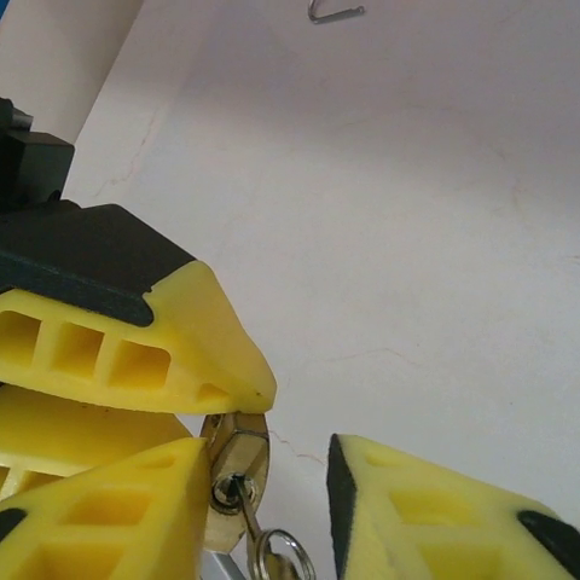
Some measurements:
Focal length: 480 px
To aim straight at the key located at <250, 523>, how far up or down in the gripper's frame should the gripper travel in mm? A rough figure will do.
Answer:
down by 10
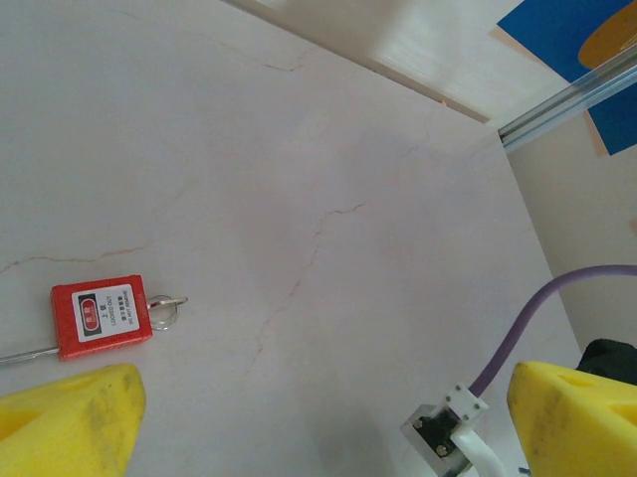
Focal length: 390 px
To aim straight at the small grey connector located at <442, 432>, how far up or down in the gripper's frame should the gripper travel in mm? A rough figure will do.
Answer:
down by 133
